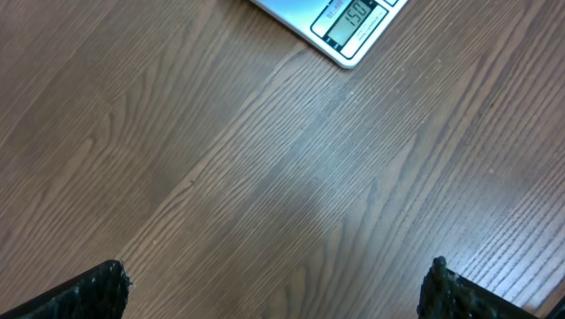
Along the camera's viewing axis, point (x=522, y=25) is 0.33 m out.
Looking through the camera, point (x=205, y=287) is about 0.33 m away.
The image puts point (x=94, y=53) at a depth of 0.37 m.
The distance between the camera and point (x=270, y=151) comes out to 0.34 m.
The real-world distance between point (x=458, y=79) and point (x=559, y=124) is approximately 0.11 m.
By my estimate, point (x=344, y=133) is 0.34 m from the camera.
From where the picture was taken, point (x=559, y=124) is about 0.32 m away.
